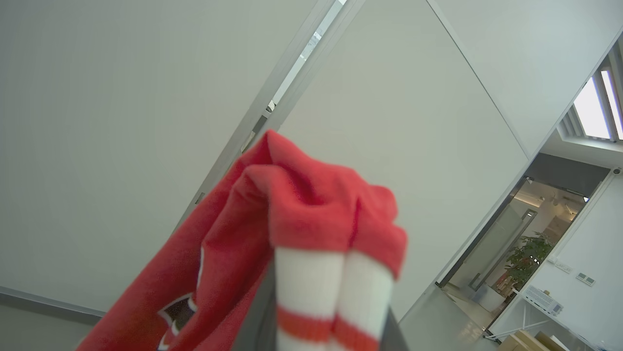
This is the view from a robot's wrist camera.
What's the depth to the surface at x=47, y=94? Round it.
The distance from the camera to the surface at x=47, y=94 comes out to 44 cm.
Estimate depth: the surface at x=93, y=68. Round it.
From the viewpoint of this photo, the surface at x=93, y=68 is 46 cm away.
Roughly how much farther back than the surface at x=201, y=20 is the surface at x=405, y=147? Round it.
Along the viewing axis, the surface at x=405, y=147 lies beyond the surface at x=201, y=20 by 28 cm.
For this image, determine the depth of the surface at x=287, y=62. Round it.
Measured from the camera, the surface at x=287, y=62 is 57 cm away.
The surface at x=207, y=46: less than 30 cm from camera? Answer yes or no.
no
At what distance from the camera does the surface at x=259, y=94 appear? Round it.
The camera is separated from the surface at x=259, y=94 by 58 cm.
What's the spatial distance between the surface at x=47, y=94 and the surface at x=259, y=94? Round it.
Measured point to point, the surface at x=47, y=94 and the surface at x=259, y=94 are 42 cm apart.
